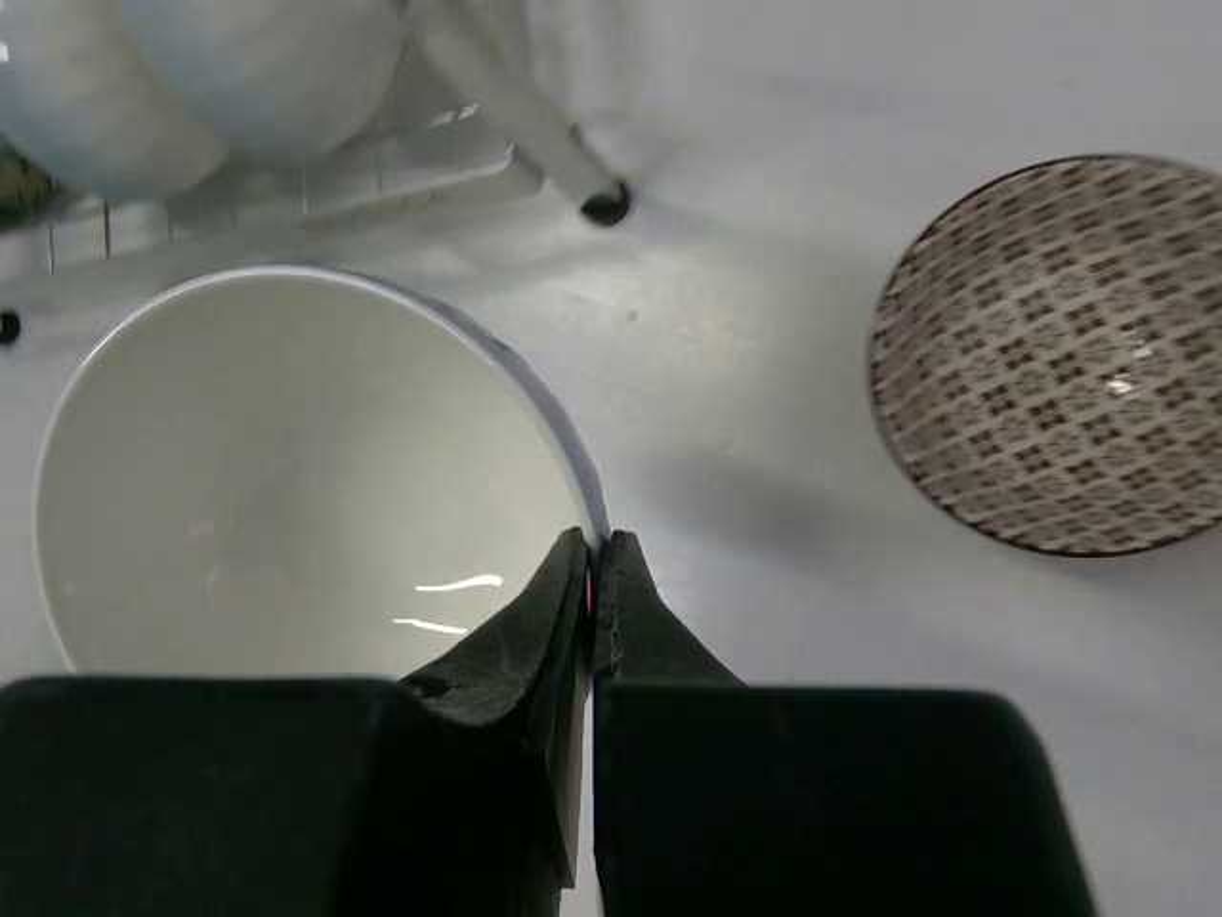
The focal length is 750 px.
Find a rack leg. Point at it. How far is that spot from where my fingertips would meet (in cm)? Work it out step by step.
Where the fingertips would meet: at (599, 548), depth: about 14.9 cm
Rack leg: at (455, 39), depth: about 20.4 cm
Ahead = object depth - fingertip depth = 20.4 - 14.9 = 5.5 cm
Right of the fingertips: about -4.1 cm
Down from the fingertips: about -13.2 cm
Total distance = sqrt(ahead^2 + right^2 + down^2) = sqrt(5.5^2 + (-4.1)^2 + (-13.2)^2) = 14.9 cm
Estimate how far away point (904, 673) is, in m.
0.298
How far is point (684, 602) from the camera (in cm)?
32.4
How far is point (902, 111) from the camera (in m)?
0.295
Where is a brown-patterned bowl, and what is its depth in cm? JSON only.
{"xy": [1028, 297], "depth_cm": 24.8}
